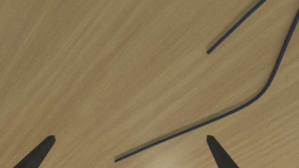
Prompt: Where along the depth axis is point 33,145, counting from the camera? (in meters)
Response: Roughly 0.231 m.

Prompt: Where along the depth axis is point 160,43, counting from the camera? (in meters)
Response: Roughly 0.174 m.

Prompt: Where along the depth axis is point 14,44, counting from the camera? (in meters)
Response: Roughly 0.176 m.

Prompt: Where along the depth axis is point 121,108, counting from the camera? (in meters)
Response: Roughly 0.205 m.

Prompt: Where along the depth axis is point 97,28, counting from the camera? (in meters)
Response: Roughly 0.168 m.

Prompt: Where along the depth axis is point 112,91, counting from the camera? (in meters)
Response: Roughly 0.196 m.

